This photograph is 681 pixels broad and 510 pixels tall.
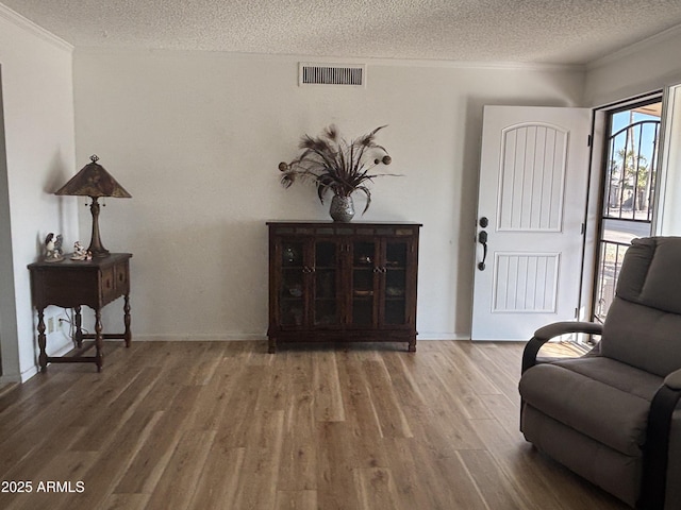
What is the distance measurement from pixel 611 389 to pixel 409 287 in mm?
2070

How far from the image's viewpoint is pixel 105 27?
3.62m

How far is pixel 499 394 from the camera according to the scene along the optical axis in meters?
3.37

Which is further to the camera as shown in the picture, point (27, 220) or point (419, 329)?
point (419, 329)

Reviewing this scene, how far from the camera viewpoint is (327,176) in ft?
14.1

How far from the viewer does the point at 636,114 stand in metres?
3.99

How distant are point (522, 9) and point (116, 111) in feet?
10.5

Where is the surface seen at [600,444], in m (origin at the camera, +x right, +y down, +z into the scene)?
(1.11, 0.81, 2.18)

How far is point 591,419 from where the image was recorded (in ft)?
7.14

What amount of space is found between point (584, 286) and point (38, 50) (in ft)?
15.6

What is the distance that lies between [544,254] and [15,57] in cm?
429

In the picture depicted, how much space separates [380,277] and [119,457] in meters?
2.32

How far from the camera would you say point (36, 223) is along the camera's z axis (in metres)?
3.66

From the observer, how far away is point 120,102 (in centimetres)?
423

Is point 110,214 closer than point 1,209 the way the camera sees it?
No

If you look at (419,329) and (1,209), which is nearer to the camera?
(1,209)

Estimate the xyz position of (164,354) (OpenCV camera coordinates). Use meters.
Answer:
(-1.42, 0.80, 4.10)

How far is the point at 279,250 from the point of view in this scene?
13.4 ft

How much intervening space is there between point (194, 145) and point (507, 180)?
2.70 m

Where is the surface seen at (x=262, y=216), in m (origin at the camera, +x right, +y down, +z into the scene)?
(-0.68, -0.34, 4.43)

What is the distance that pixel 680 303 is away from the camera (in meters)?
2.48
